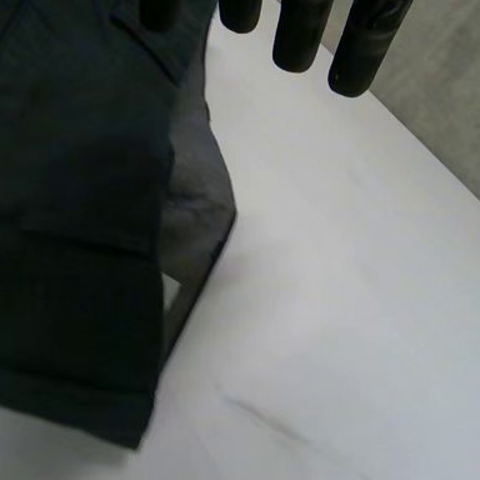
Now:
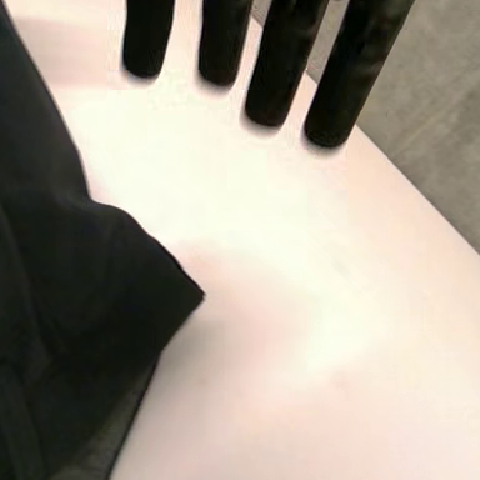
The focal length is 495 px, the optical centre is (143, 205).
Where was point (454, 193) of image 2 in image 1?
[442, 128]
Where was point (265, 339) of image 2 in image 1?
[293, 228]
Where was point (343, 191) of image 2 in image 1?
[342, 117]
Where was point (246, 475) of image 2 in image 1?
[294, 344]
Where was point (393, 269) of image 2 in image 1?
[396, 187]
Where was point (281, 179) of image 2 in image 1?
[287, 98]
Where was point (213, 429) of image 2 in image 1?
[256, 300]
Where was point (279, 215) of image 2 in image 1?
[289, 127]
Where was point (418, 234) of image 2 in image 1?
[412, 162]
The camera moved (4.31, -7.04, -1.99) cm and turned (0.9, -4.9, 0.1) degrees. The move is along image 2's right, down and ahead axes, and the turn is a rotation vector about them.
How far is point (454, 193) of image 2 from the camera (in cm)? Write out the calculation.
Same point in image 1: (442, 128)
Lens distortion: small
Corrected for the turn = (442, 128) rotated by (-0.9, 4.9, -0.1) degrees = (502, 131)
Disparity in y = 131 - 193 = -62 px
Pixels from centre = 131 - 205 = -74 px
Depth = (focal length × move down - pixels from centre × move ahead) / disparity = (495 × (-7.04) - (-74) × (-1.99)) / (-62) = (-3484.8 - 147.26) / (-62) = -3632.06 / (-62) = 58.6 cm
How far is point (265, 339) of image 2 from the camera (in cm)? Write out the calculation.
Same point in image 1: (293, 228)
Lens distortion: small
Corrected for the turn = (293, 228) rotated by (-0.9, 4.9, -0.1) degrees = (341, 236)
Disparity in y = 236 - 339 = -103 px
Pixels from centre = 236 - 205 = 31 px
Depth = (focal length × move down - pixels from centre × move ahead) / disparity = (495 × (-7.04) - 31 × (-1.99)) / (-103) = (-3484.8 - (-61.69)) / (-103) = -3423.11 / (-103) = 33.2 cm
